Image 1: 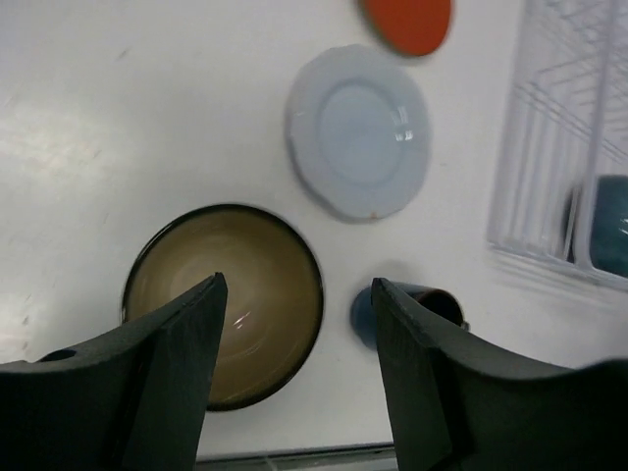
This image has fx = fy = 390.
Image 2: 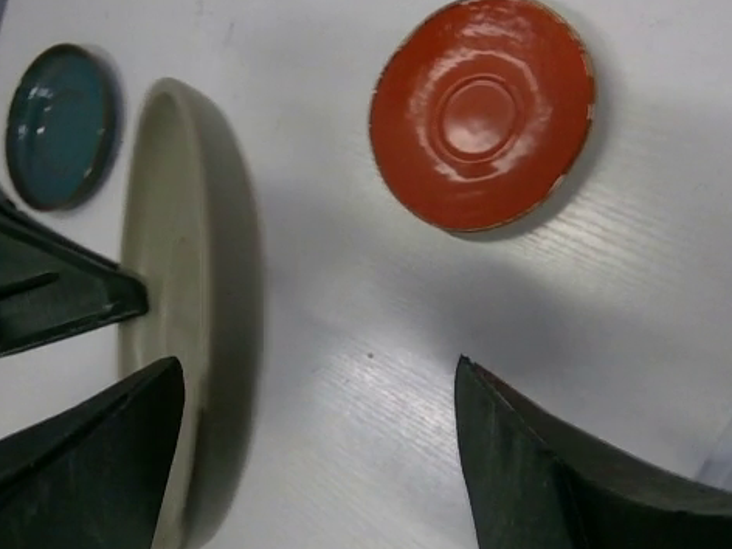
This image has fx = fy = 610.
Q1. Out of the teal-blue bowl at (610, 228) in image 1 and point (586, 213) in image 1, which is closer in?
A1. The nearer one is point (586, 213) in image 1.

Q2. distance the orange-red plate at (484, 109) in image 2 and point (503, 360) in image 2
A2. Roughly 0.130 m in a straight line.

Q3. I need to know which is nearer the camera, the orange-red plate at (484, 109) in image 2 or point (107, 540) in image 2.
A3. It's point (107, 540) in image 2.

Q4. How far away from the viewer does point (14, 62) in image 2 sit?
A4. Somewhere near 0.559 m.

